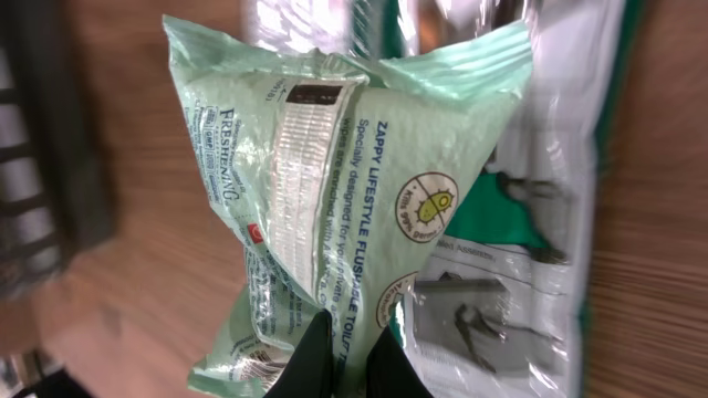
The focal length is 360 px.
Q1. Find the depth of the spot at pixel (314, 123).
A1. 8.0 cm

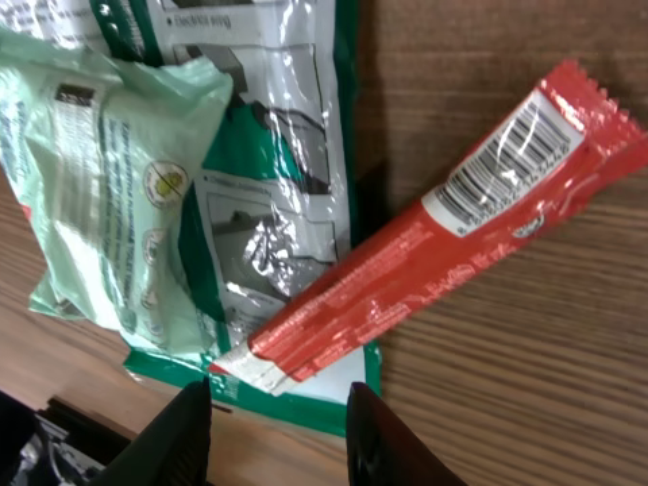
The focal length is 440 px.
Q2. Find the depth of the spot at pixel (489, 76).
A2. 10.4 cm

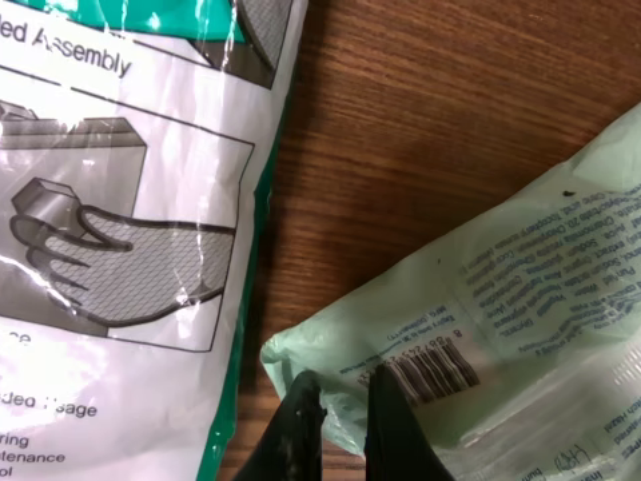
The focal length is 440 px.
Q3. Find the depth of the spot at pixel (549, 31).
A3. 9.5 cm

